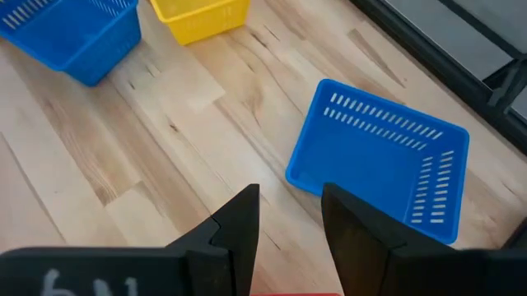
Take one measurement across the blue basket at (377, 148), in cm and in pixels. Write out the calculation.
Real span ≈ 14.6 cm
Opposite edges: (302, 128), (462, 188)
Span in the image = √((462 - 302)² + (188 - 128)²) = 171 px
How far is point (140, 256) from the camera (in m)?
0.036
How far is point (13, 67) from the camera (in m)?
0.320
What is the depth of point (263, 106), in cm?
31.5
